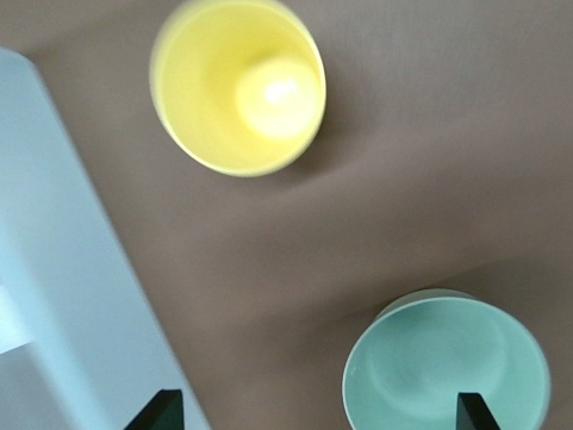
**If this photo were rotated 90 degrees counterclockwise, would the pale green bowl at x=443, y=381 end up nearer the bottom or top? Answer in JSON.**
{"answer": "top"}

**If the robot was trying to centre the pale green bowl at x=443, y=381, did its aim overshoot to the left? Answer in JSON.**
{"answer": "yes"}

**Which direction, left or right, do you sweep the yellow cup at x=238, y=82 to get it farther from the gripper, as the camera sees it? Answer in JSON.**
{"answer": "left"}

